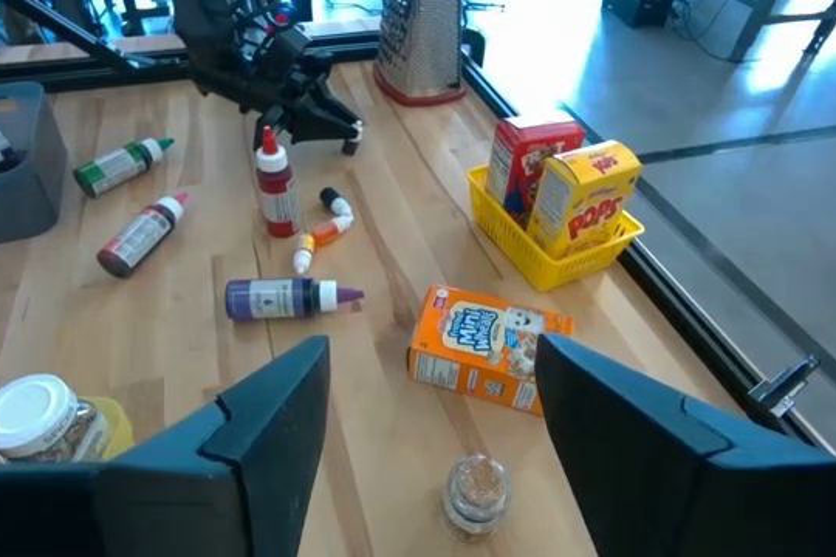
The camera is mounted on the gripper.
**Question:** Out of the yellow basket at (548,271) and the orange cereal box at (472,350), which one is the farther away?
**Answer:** the yellow basket

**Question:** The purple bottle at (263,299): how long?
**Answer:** 11.8cm

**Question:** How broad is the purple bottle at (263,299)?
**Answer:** 3.2cm

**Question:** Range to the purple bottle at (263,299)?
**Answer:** 43.5cm

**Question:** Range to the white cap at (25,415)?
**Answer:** 27.1cm

